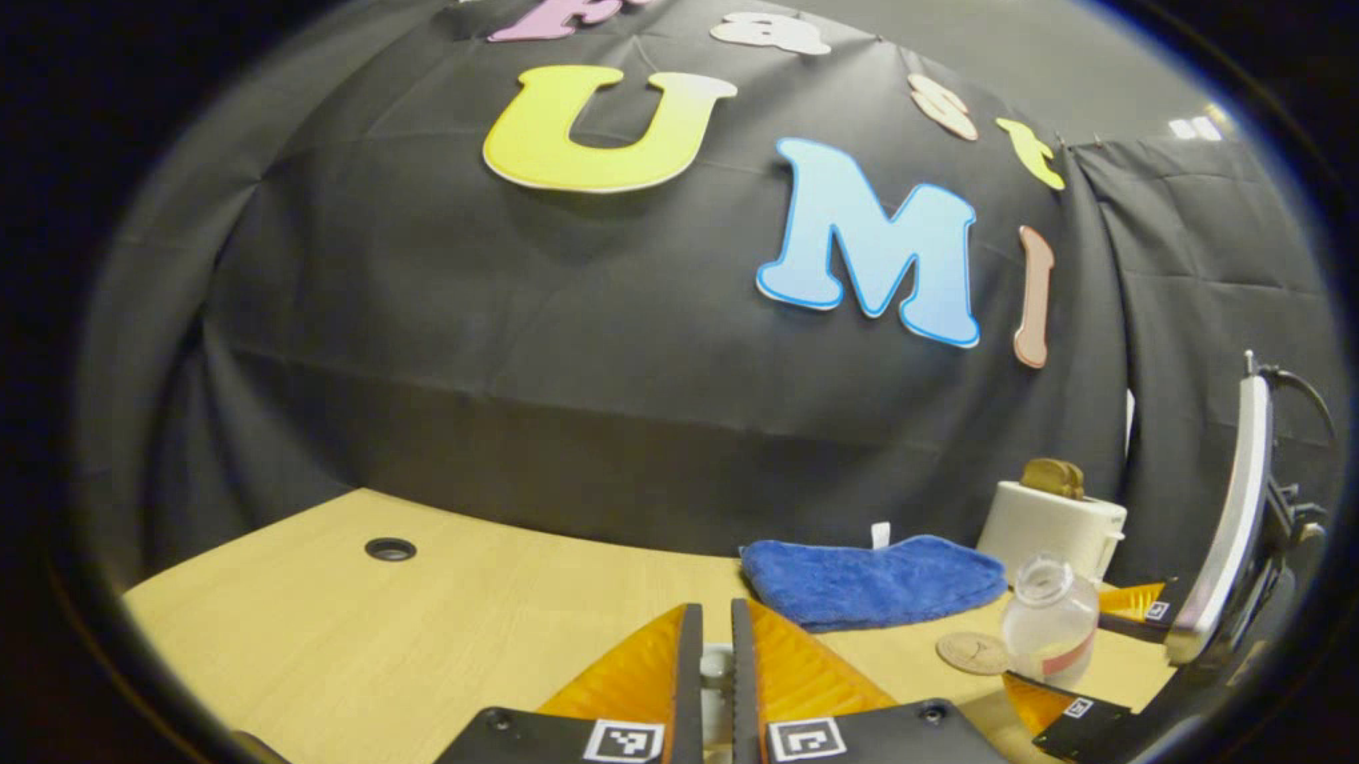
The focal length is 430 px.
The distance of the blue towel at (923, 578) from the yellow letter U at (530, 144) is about 85.6 centimeters.
